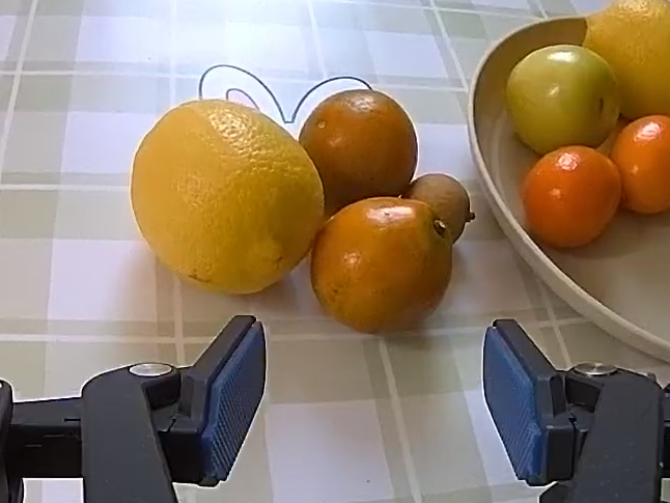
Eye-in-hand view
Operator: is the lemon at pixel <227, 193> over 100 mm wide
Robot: no
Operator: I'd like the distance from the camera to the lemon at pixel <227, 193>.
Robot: Approximately 8.4 in.
